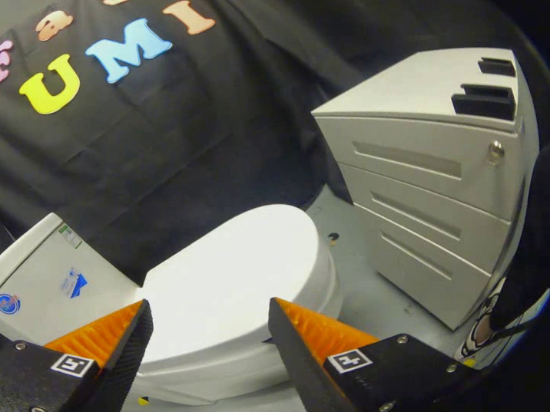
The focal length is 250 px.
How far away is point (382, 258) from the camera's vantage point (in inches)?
21.94

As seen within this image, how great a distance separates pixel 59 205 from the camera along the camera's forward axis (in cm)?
82.8

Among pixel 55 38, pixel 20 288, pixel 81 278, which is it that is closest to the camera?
pixel 20 288

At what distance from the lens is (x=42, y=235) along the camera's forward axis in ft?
1.016

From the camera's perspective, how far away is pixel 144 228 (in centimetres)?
101.1

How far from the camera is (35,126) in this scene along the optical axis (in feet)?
2.321

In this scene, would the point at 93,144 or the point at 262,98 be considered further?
the point at 262,98

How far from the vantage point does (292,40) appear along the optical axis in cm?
81.6

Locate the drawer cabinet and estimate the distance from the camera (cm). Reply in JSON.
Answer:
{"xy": [429, 181], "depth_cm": 29.1}

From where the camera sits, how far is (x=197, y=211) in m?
1.080

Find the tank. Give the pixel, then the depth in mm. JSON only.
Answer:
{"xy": [44, 285], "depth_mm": 257}

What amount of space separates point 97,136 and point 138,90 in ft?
0.969

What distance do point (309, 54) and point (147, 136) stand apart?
78.6cm

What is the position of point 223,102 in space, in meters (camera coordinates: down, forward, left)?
(-0.516, 0.990, 0.204)

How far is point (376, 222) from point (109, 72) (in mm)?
1194

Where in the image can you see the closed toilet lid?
(229, 273)

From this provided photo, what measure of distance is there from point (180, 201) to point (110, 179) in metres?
0.334

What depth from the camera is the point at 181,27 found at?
834 mm

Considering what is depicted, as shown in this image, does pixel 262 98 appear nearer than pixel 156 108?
No

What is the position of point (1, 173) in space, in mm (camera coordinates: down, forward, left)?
(-170, 634, 1254)
